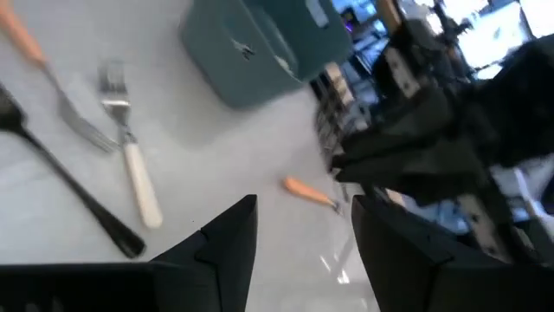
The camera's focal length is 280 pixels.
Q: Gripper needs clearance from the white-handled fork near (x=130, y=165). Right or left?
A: right
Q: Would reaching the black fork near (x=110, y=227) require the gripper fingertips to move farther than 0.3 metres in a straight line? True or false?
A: false
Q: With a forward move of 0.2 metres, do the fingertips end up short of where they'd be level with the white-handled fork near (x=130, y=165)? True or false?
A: false
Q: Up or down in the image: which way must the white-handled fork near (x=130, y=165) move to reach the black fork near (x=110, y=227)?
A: down
